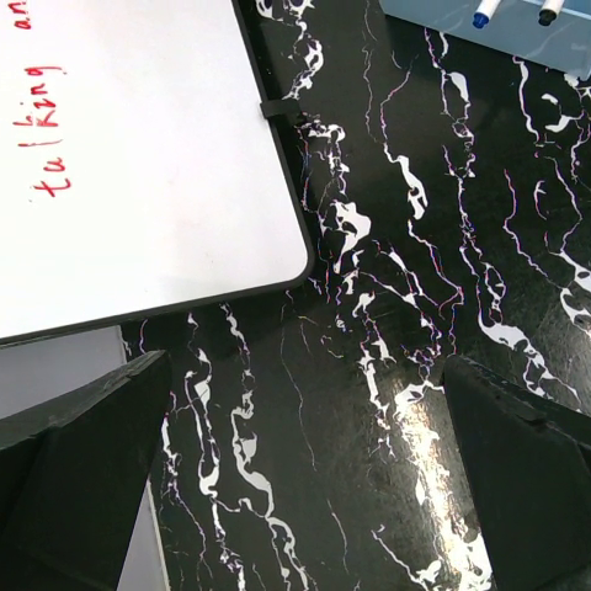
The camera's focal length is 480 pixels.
**Advance the TCP 4 inches along its approach direction: would it remain short of the whiteboard at (148, 203)?
a) No
b) Yes**
b) Yes

**Advance the TCP 20 inches along its approach direction: would it remain short of the light blue bin at (570, 46)?
a) No
b) Yes**
a) No

**how much do we shift the wrist sideways to center the fingers on the light blue bin at (570, 46)
a) left 6.5 inches
b) right 6.5 inches**
b) right 6.5 inches

**Where does the whiteboard at (148, 203) sit, left or right, with respect to the gripper?
a) left
b) right**
a) left

